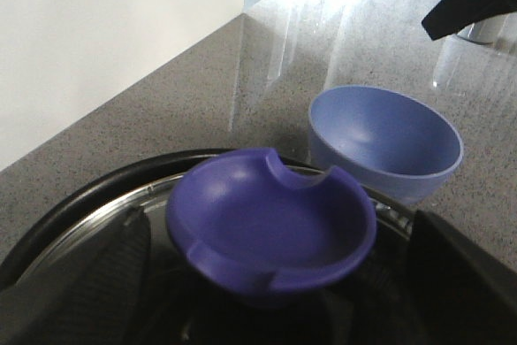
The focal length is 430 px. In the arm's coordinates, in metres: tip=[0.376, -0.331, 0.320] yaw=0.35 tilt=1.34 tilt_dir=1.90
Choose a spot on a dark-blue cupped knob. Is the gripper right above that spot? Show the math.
Dark-blue cupped knob: pixel (265, 220)
Where the gripper would land: (277, 264)
Gap right in the image: about -0.003 m
Gap up in the image: about 0.016 m
Image right, in the arm's axes = (cos(yaw), sin(yaw)) = (cos(0.35), sin(0.35)) = (0.939, 0.343)
Image up, in the arm's axes = (-sin(yaw), cos(yaw)) = (-0.343, 0.939)
Move = gap right * image right + gap up * image up = -0.003 * (0.939, 0.343) + 0.016 * (-0.343, 0.939) = (-0.008, 0.014) m
Target = tip + move = (0.376, -0.331) + (-0.008, 0.014) = (0.368, -0.317) m
Distance to move = sqrt((-0.008)^2 + 0.014^2) = 0.016 m
Lined up (within 0.02 m)? 0.016 < 0.02, so yes
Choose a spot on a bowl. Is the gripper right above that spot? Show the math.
Bowl: pixel (390, 137)
Where the gripper would land: (277, 264)
Gap right in the image: about 0.146 m
Gap up in the image: about 0.315 m
Image right, in the arm's axes = (cos(yaw), sin(yaw)) = (cos(0.35), sin(0.35)) = (0.939, 0.343)
Image up, in the arm's axes = (-sin(yaw), cos(yaw)) = (-0.343, 0.939)
Move = gap right * image right + gap up * image up = 0.146 * (0.939, 0.343) + 0.315 * (-0.343, 0.939) = (0.029, 0.346) m
Target = tip + move = (0.376, -0.331) + (0.029, 0.346) = (0.405, 0.015) m
Distance to move = sqrt(0.029^2 + 0.346^2) = 0.347 m
Lined up (within 0.02 m)? 0.347 >= 0.02, so no
